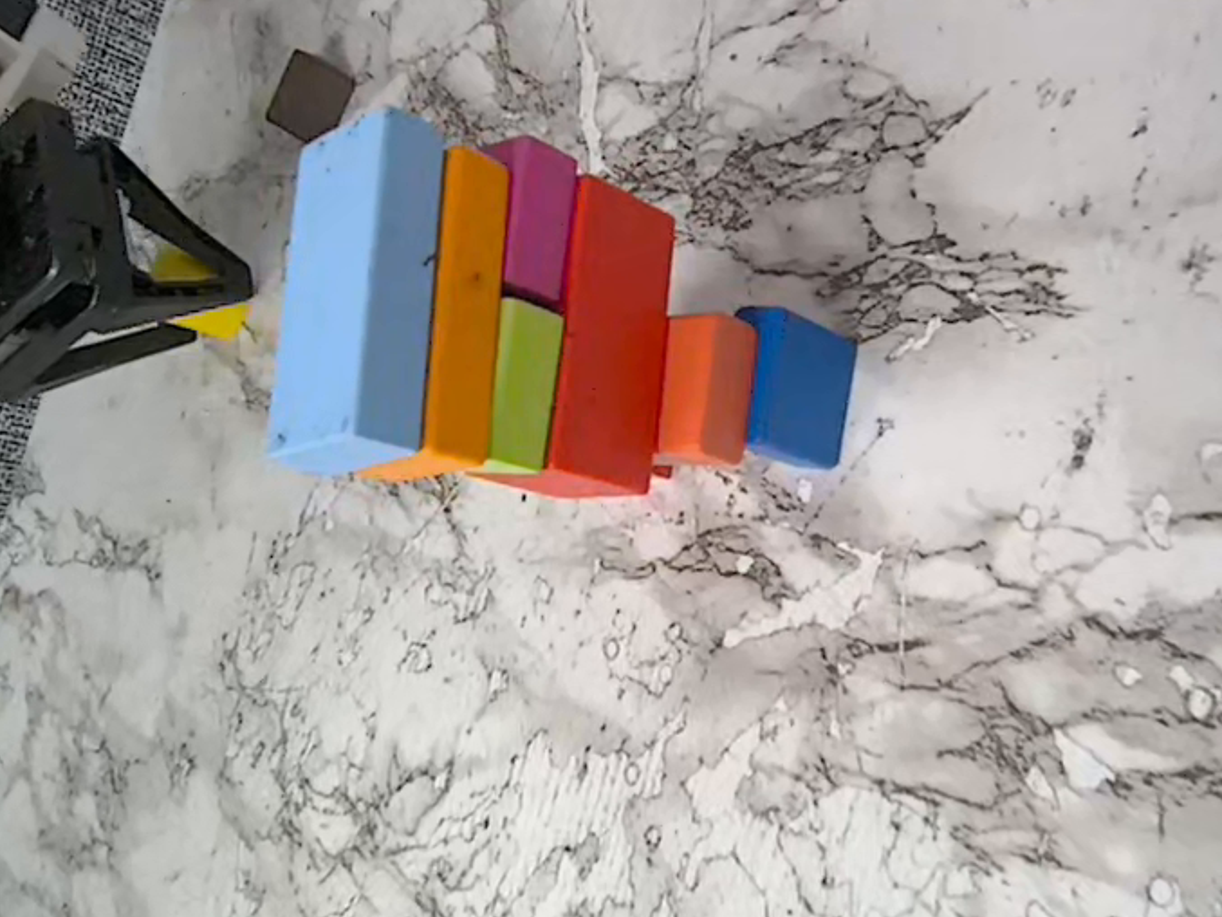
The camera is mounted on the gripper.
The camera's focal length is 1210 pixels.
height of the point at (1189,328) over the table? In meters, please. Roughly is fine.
0.00
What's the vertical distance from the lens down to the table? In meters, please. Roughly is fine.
0.23
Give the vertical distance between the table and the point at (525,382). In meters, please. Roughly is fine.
0.08
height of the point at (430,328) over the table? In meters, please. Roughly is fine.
0.11
